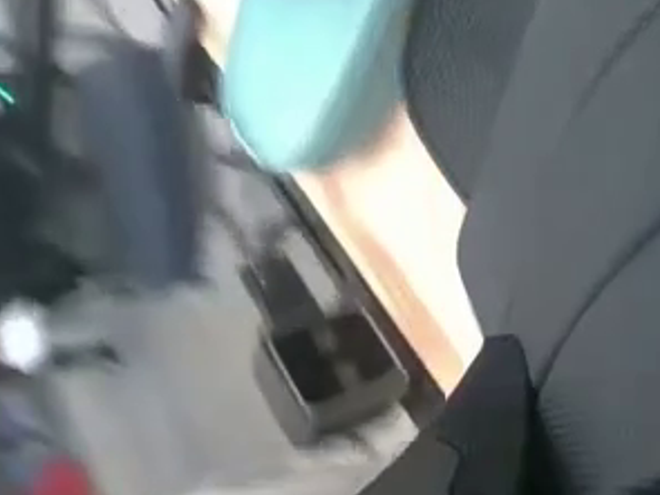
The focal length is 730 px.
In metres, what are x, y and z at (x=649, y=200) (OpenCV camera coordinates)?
(0.035, -0.005, 0.075)

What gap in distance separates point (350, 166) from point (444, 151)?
167 millimetres

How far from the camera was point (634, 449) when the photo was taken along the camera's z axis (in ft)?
0.209

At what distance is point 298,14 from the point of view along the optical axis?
0.872 ft

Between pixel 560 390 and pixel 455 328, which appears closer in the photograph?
pixel 560 390

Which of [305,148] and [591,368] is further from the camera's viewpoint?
[305,148]

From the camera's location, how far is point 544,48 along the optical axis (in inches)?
4.13

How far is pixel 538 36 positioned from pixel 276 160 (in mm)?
185

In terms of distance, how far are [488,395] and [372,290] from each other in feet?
0.752

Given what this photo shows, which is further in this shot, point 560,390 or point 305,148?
point 305,148

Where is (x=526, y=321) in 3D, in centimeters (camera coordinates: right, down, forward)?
(2.7, 1.0, 9.4)

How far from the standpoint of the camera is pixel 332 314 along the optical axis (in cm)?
29.5

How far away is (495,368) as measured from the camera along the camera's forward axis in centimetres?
8.9

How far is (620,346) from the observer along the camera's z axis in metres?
0.071

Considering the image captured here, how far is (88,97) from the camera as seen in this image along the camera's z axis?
54.7cm

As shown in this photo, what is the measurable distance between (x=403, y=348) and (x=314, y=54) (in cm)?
11.8

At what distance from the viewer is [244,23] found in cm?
29.5

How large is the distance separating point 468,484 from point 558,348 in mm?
27

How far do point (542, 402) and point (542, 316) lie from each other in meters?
0.011

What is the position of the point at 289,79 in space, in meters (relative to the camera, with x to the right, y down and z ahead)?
(-0.014, -0.062, 0.274)

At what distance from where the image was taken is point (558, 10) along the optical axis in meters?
0.104
